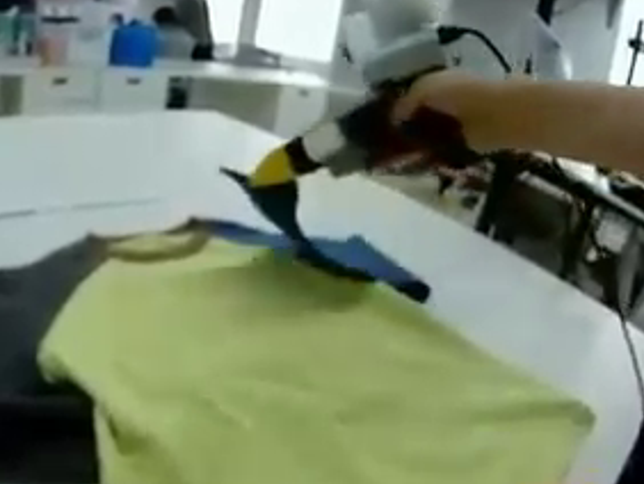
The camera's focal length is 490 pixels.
[request] How much distance lies between pixel (53, 476) and the shirt located at (288, 441), point to point?
A) 13.7 cm B) 9.8 cm
[reply] A)
[request] Is pixel (414, 386) nearer the camera than the shirt located at (288, 441), or is it the reverse?
A) the shirt located at (288, 441) B) pixel (414, 386)
[reply] A)
[request] Give me the range from the camera to pixel (252, 286).
A) 42.4 cm B) 71.2 cm
[reply] A)
[request] What's the z-distance of pixel (234, 156) from the camera?
A) 85.6 cm B) 176.6 cm
[reply] A)
[request] How far is pixel (197, 332) to pixel (375, 370)?
A) 13.7 cm B) 25.5 cm C) 4.0 cm D) 7.4 cm
[reply] A)
[request] Depth estimate for pixel (375, 370), please.
A) 35.5 cm B) 17.1 cm
[reply] A)
[request] Range to pixel (368, 117)?
A) 24.0 cm B) 35.3 cm
[reply] B)
